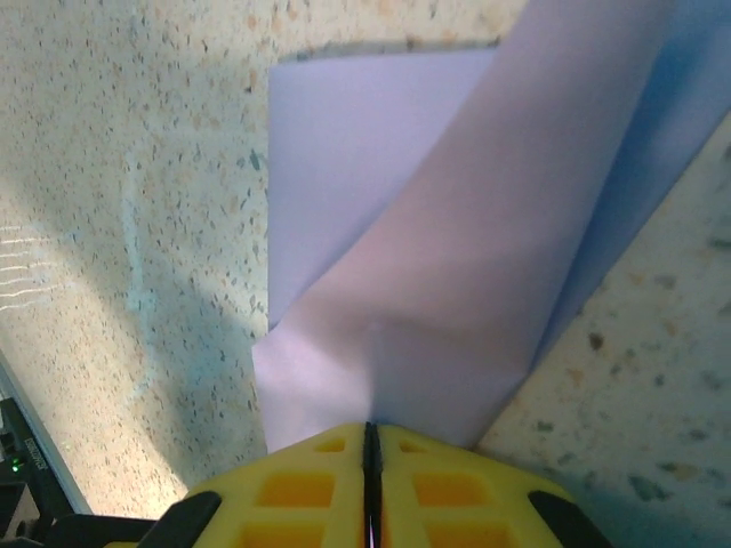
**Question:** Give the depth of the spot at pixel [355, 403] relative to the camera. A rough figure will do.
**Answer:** Around 10 cm.

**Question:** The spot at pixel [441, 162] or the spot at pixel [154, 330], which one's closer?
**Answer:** Looks like the spot at pixel [441, 162].

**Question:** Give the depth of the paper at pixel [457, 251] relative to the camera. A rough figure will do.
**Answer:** 7 cm from the camera.

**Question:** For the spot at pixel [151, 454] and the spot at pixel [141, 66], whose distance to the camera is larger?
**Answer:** I think the spot at pixel [151, 454].

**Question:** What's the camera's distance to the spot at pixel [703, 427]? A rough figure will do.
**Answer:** That's 6 cm.

